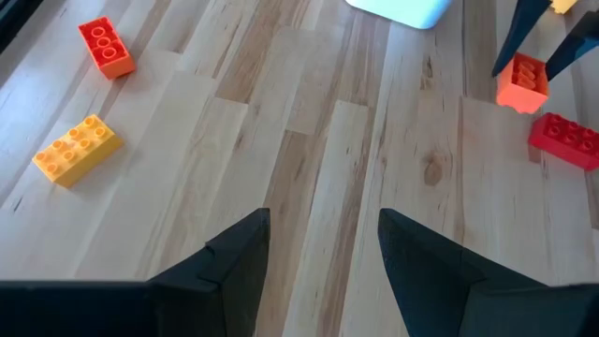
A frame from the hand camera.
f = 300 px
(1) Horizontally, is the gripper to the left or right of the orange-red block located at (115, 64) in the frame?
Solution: right
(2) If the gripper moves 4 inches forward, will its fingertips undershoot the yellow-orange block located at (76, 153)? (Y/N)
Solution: Y
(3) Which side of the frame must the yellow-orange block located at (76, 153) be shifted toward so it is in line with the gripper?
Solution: right
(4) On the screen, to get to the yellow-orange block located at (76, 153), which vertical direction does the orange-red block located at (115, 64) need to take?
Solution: down
